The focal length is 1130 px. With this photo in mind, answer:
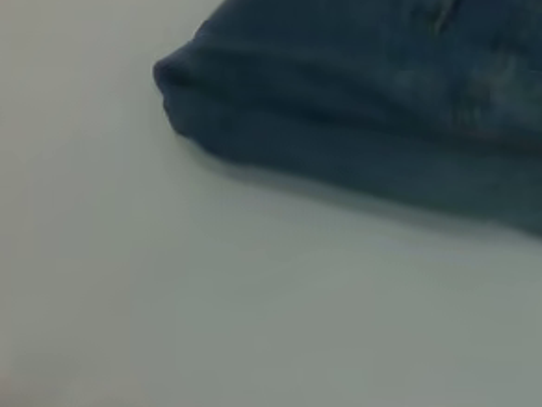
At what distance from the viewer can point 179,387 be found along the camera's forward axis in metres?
0.50

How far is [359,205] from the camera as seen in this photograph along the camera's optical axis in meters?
0.54

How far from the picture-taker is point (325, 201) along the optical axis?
1.785 feet

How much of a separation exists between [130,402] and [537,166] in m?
0.22

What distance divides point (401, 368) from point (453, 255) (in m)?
0.06

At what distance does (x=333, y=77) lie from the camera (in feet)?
1.81

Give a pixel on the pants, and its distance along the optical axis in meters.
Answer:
(479, 26), 0.571 meters

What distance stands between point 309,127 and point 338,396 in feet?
0.46

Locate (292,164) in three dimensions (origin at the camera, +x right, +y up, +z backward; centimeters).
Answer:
(1.0, 1.9, -54.9)

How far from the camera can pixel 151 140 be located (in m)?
0.58

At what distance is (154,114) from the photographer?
591 millimetres

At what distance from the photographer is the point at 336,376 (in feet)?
1.61

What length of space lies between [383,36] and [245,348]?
17.9cm

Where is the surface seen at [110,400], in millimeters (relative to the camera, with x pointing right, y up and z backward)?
(-70, -86, -500)

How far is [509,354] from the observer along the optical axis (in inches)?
19.13
